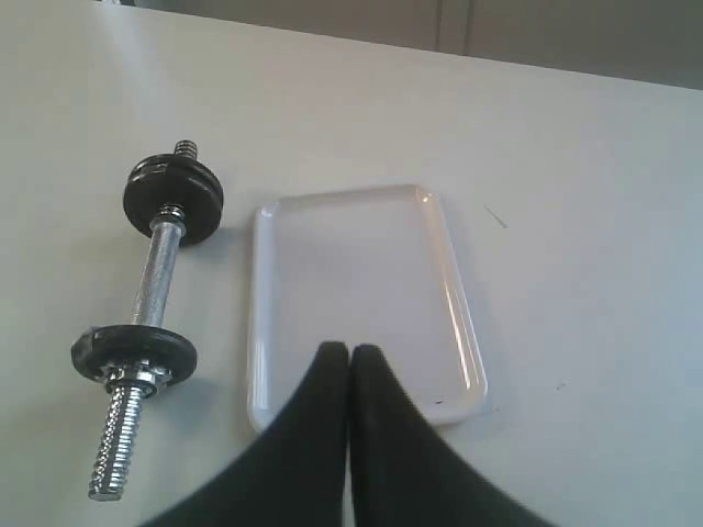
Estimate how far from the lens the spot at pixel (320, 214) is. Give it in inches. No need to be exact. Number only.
24
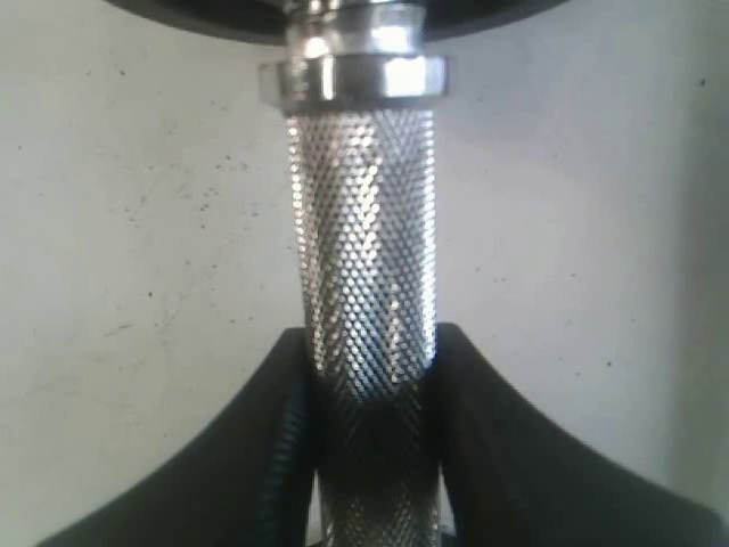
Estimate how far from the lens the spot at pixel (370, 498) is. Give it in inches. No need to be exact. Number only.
4
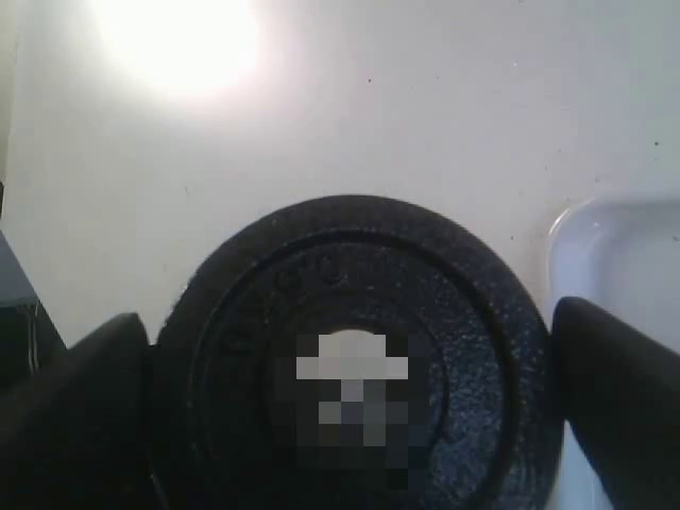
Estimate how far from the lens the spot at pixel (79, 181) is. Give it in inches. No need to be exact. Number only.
24
